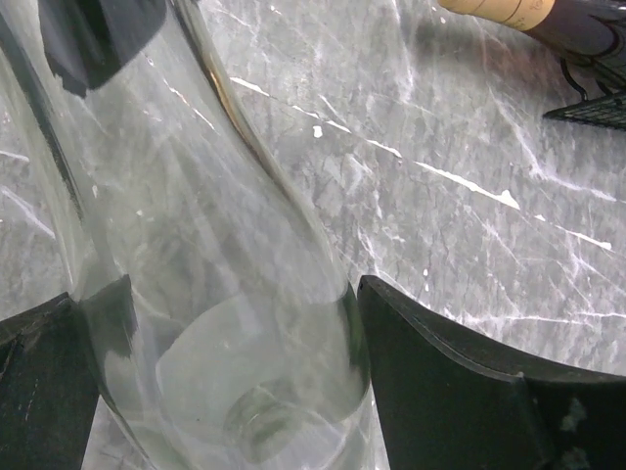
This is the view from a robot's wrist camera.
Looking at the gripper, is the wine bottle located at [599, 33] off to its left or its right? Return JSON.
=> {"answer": "right"}
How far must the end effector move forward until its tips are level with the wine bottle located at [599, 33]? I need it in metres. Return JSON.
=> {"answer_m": 0.188}
